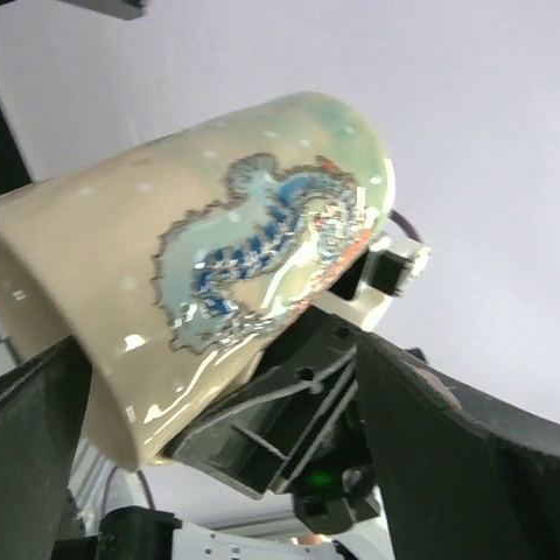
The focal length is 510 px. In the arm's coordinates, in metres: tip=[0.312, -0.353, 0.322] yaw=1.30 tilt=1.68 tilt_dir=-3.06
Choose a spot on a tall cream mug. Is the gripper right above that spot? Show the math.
Tall cream mug: pixel (162, 253)
Going straight down, the gripper lands at: (220, 344)
Error right in the image ≈ -0.034 m
Error up in the image ≈ -0.002 m
Image right, in the arm's axes = (cos(yaw), sin(yaw)) = (cos(1.30), sin(1.30)) = (0.267, 0.964)
Image up, in the arm's axes = (-sin(yaw), cos(yaw)) = (-0.964, 0.267)
Move = error right * image right + error up * image up = -0.034 * (0.267, 0.964) + (-0.002) * (-0.964, 0.267) = (-0.007, -0.033) m
Goal = tip + move = (0.312, -0.353) + (-0.007, -0.033) = (0.305, -0.386) m
Length of the move = sqrt((-0.007)^2 + (-0.033)^2) = 0.034 m
Lined up (within 0.02 m)? 0.034 >= 0.02, so no
